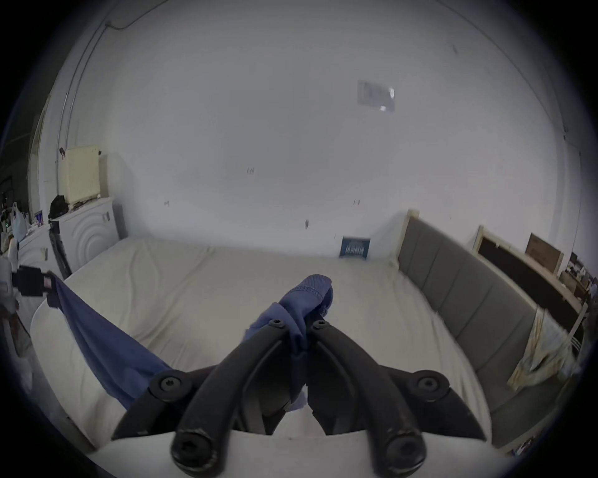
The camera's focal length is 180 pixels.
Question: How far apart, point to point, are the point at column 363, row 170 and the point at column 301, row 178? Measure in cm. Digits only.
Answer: 35.2

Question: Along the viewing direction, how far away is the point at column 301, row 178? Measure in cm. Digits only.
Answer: 93.1

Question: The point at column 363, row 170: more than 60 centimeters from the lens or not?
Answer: Yes

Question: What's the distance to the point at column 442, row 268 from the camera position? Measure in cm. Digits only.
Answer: 56.1

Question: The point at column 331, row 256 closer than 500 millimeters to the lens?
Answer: No

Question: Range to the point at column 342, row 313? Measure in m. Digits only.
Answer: 0.603

